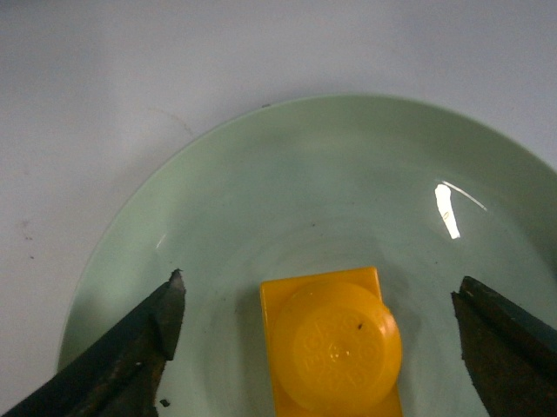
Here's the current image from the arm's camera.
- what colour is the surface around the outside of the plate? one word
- White
- How far away from the viewer does the orange-yellow plastic studded brick near (332,347) sit? (Unit: millimeters) Return JSON.
- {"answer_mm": 84}
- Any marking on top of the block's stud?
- There's a small dark speck on top of the stud.
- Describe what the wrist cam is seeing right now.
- A small orange-yellow block with a round stud sits on a pale green round plate. The plate is on a whitish surface, and two dark gripper fingers come in from the lower left and right, either side of the block.
- Under 90 mm from the camera, the pale green round plate near (348,192)? Return JSON.
- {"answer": false}
- Estimate the true distance between point (443,225) and the pale green round plate near (348,192). (Unit: millimeters) Return JSON.
- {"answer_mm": 36}
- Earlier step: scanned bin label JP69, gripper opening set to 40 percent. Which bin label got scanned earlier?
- Bin label JP69
